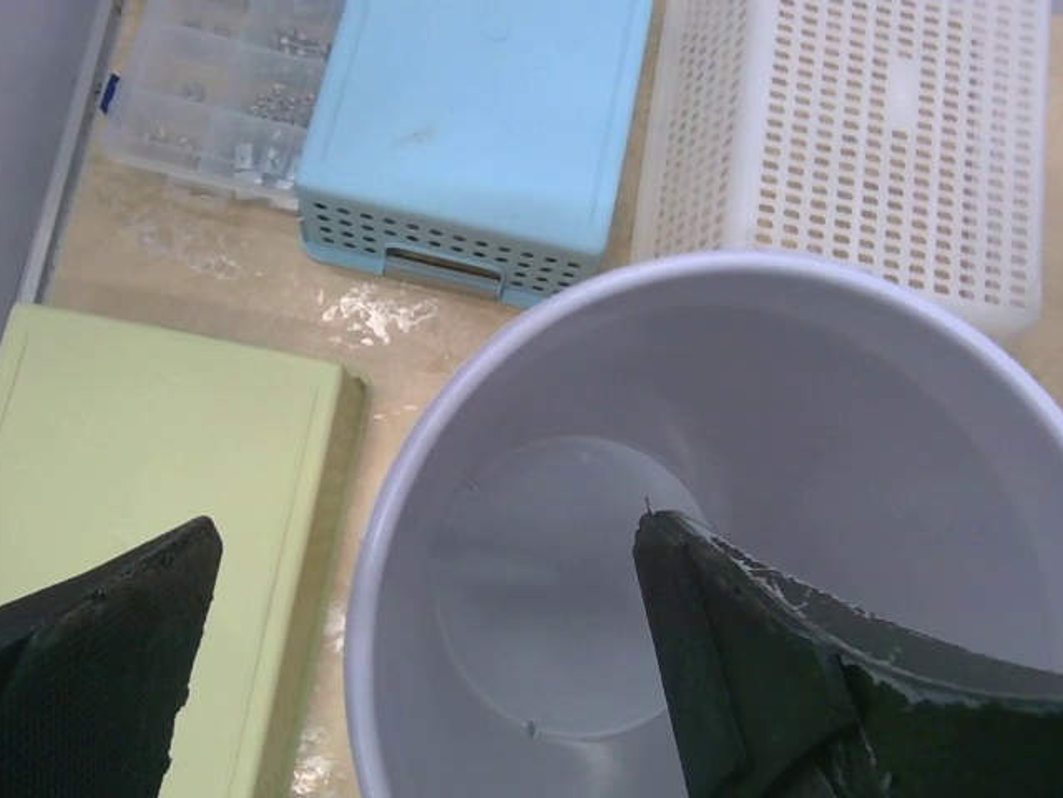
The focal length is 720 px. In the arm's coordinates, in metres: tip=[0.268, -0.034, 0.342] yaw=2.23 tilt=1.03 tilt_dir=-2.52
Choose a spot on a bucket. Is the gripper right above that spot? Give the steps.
Bucket: pixel (743, 389)
Spot straight below the gripper: (432, 544)
Offset right in the image ≈ 0.138 m
Offset up in the image ≈ 0.066 m
Image right, in the arm's axes = (cos(yaw), sin(yaw)) = (cos(2.23), sin(2.23)) = (-0.612, 0.790)
Image up, in the arm's axes = (-sin(yaw), cos(yaw)) = (-0.790, -0.612)
Move = offset right × image right + offset up × image up = 0.138 × (-0.612, 0.790) + 0.066 × (-0.790, -0.612) = (-0.137, 0.069) m
Goal = tip + move = (0.268, -0.034) + (-0.137, 0.069) = (0.131, 0.035) m
Length of the move = √((-0.137)² + 0.069²) = 0.153 m
Lined up (within 0.02 m)? 0.153 ≥ 0.02, so no
